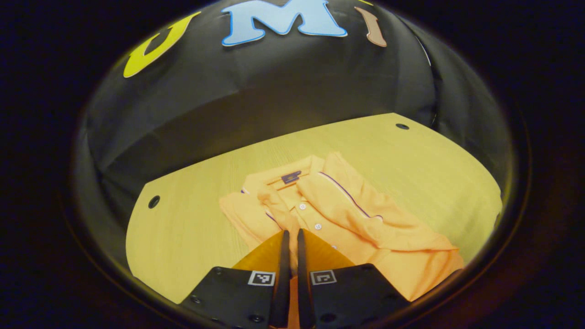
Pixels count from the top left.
Q1. Estimate how far from the lens the orange polo shirt at (348, 206) is. I need it in inches.
A1. Around 7.7 inches.

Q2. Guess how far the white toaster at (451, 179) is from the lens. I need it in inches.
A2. Can't see any white toaster.

Q3. What's the z-distance of the surface at (237, 152) from the camera, in inches?
A3. Around 17.7 inches.

Q4. Point to the black cloth wall.
A4. (274, 92)

